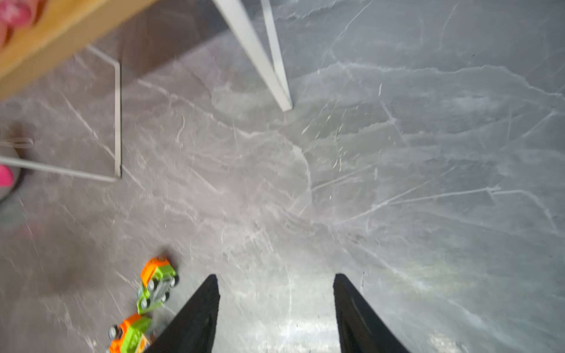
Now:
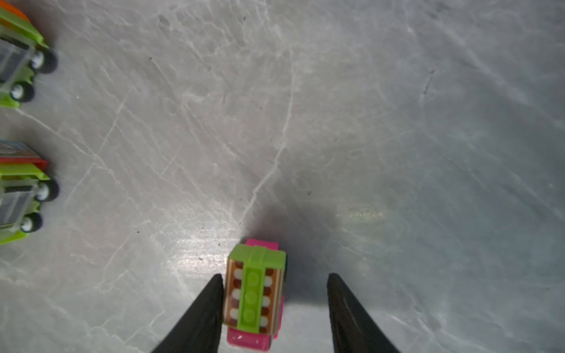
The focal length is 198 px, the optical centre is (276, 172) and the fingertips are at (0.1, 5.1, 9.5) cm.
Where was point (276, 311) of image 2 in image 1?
out of view
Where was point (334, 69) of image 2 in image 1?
[309, 275]
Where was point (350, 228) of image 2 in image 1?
out of view
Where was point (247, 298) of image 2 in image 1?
out of view
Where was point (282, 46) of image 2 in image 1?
[281, 264]
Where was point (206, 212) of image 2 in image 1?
out of view
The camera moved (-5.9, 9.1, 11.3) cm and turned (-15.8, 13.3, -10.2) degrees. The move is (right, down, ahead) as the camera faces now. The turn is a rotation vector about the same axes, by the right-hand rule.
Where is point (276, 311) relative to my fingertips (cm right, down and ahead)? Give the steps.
Match in image 1: out of view, so can't triangulate
Depth by eye ≈ 8.9 cm
Right of the camera ≈ 0.0 cm
Down from the camera ≈ 5.8 cm
Offset = (right, down, depth) − fingertips = (0.0, 5.8, 8.9) − (0.1, 5.1, 9.5) = (-0.1, 0.7, -0.6) cm
Between the fingers? yes
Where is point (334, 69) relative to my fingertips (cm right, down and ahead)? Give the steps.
Match in image 1: (309, 275)
Lens distortion: small, but non-square pixels can throw off triangulation
Depth by eye ≈ 10.8 cm
Right of the camera ≈ 3.2 cm
Down from the camera ≈ -5.2 cm
Offset = (right, down, depth) − fingertips = (3.2, -5.2, 10.8) − (0.1, 5.1, 9.5) = (3.1, -10.3, 1.3) cm
Between the fingers? no
